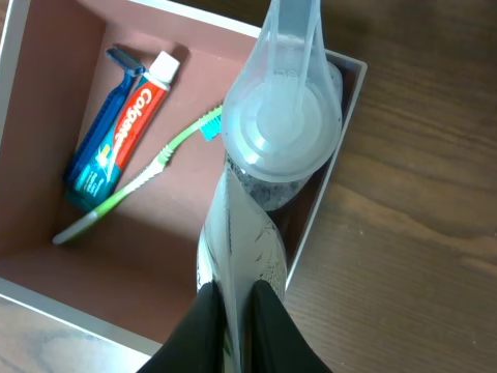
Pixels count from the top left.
Query: Quick check: is the toothpaste tube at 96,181 narrow enough for fingers that open to 1 centimeter?
Result: no
Query: The frosted cap at 166,65 is the goal: which vertical direction on screen gets the toothpaste tube there?
Result: up
Query: Down or up: in the picture, where is the box at 110,284 compared with the frosted cap at 166,65?
Result: down
